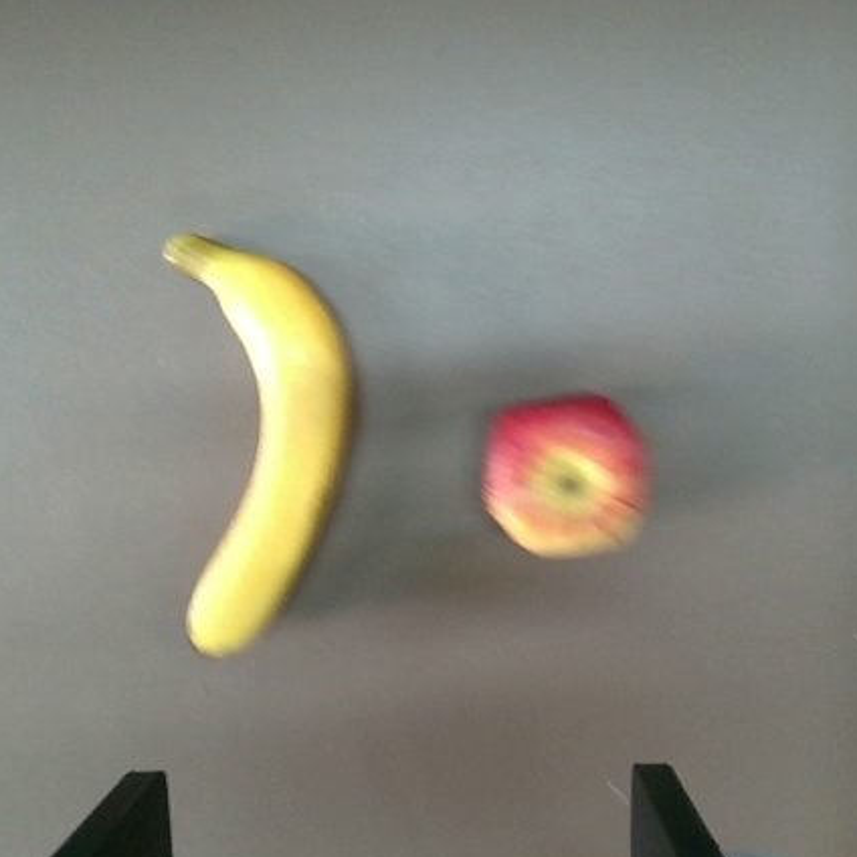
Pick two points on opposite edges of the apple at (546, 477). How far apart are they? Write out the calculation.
True span: about 6.7 cm
Edge pixels: (482, 477), (649, 477)
Span in the image = 649 - 482 = 167 px
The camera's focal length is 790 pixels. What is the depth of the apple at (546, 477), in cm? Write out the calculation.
Depth = focal length * true span / span in the image = 790 * 6.7 / 167 = 31.7 cm
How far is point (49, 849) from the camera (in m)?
0.425
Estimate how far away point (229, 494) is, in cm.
37.5
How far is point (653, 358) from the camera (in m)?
0.352
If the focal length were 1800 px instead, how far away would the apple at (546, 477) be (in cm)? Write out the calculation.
Depth = focal length * true span / span in the image = 1800 * 6.7 / 167 = 72.2 cm
